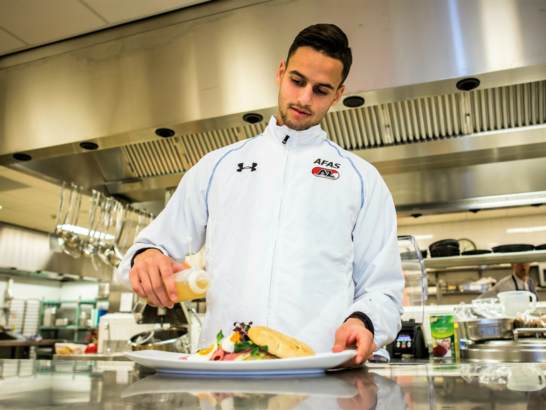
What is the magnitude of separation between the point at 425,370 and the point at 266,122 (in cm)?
170

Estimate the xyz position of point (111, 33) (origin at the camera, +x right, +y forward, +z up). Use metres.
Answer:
(-0.90, 2.57, 0.96)

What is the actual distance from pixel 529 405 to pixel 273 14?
83.7 inches

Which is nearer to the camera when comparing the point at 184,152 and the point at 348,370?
the point at 348,370

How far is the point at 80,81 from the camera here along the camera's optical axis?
2569mm

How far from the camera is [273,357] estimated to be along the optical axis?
73 cm

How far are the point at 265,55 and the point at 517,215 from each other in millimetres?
6354

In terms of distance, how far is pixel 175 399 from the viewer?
0.49 meters

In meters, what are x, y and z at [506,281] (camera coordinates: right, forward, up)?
(2.46, 4.87, -0.80)

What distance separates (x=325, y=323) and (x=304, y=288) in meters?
0.10

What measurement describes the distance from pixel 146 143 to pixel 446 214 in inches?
218

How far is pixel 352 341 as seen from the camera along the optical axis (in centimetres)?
83

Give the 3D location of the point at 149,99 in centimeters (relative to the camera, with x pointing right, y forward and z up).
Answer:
(-64, 238, 55)

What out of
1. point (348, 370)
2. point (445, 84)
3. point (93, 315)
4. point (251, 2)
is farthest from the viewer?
point (93, 315)

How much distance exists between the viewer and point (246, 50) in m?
2.24

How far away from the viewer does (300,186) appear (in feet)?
4.00

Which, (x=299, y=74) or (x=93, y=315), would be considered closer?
(x=299, y=74)

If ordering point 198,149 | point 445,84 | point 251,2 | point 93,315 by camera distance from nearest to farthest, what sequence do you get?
point 445,84 → point 251,2 → point 198,149 → point 93,315

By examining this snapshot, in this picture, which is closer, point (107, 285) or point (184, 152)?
point (184, 152)

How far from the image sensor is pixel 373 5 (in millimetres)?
2078

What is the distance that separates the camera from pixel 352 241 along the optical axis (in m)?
1.21

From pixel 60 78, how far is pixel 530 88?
2456 millimetres

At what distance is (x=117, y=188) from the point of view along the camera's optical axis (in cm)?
308
